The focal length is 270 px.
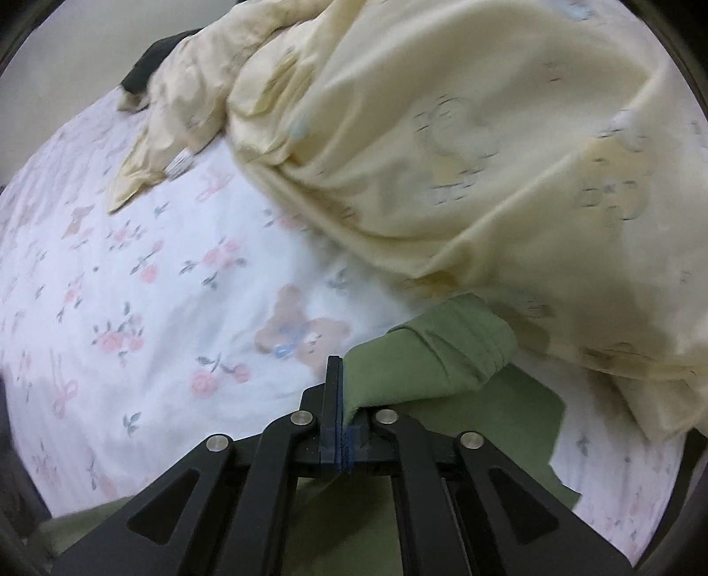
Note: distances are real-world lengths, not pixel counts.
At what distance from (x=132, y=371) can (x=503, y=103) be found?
280 millimetres

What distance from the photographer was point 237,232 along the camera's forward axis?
0.208 meters

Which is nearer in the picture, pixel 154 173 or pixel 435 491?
pixel 435 491

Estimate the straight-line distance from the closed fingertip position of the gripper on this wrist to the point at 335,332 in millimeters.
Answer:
53

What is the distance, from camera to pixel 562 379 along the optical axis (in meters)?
0.168

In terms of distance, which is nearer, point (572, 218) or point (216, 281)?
point (572, 218)

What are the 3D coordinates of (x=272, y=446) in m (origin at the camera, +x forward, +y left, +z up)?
(0.066, 0.020, -0.042)

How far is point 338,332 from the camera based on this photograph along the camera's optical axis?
181 millimetres

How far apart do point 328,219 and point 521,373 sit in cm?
18.8

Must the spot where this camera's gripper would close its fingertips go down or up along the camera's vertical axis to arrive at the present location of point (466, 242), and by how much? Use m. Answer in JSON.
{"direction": "up", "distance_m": 0.064}

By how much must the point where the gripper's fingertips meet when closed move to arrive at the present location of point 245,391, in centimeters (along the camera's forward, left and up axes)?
(3.0, 6.3, -2.5)

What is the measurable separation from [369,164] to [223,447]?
0.155 metres

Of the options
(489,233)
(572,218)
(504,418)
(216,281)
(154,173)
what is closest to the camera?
(572,218)

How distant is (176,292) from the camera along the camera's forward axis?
18.3cm

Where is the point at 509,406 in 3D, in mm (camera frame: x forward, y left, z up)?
(156, -118, -79)

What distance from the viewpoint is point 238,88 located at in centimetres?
22.9

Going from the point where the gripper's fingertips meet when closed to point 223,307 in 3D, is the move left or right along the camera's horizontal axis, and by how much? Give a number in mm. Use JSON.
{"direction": "left", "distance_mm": 86}

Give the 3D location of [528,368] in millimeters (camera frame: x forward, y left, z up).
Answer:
(172, -143, -57)

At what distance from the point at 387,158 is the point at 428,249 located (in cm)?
6.0

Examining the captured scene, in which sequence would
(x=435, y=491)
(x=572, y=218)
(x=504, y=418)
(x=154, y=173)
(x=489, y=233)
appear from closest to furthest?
(x=435, y=491) < (x=572, y=218) < (x=489, y=233) < (x=504, y=418) < (x=154, y=173)

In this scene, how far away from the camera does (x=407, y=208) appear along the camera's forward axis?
0.149m

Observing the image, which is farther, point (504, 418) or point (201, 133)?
point (201, 133)

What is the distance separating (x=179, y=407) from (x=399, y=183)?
0.645 feet

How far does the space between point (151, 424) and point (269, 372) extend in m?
0.097

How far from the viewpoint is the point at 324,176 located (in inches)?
7.07

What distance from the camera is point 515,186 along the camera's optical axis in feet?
0.327

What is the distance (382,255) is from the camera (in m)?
0.187
